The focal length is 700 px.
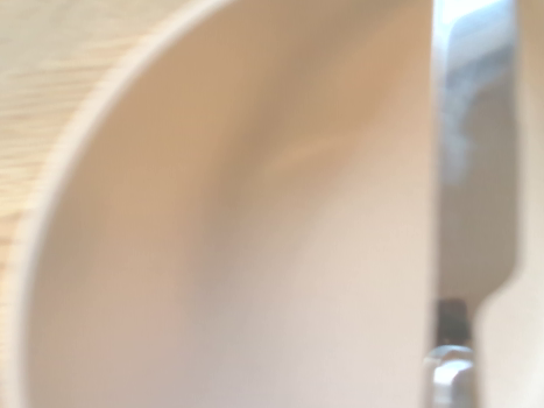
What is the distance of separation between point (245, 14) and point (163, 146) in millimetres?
47

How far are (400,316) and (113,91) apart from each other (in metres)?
0.138

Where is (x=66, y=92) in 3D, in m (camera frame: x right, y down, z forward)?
(-0.080, -0.043, 0.277)

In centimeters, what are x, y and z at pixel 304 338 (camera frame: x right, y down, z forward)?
(1.2, 5.0, 26.0)

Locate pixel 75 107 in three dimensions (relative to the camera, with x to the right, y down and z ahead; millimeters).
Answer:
(-77, -38, 276)

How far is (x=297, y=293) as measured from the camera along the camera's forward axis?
0.863 ft

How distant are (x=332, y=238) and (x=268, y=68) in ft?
0.234

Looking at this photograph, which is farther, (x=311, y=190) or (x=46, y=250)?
(x=311, y=190)

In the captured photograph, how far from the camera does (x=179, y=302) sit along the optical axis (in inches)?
9.37

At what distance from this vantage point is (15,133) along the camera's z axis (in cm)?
27.4

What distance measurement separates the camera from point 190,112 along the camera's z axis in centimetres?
22.2

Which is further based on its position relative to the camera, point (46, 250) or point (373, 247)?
point (373, 247)

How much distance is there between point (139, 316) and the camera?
223mm

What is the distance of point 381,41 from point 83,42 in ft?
0.389

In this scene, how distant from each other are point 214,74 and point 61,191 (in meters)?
0.063

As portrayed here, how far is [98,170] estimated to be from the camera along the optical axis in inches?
7.74

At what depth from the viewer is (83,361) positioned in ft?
0.656

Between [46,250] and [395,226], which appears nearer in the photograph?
[46,250]

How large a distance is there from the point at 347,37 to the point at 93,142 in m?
0.095

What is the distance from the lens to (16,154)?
0.273 m

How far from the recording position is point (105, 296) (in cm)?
21.1
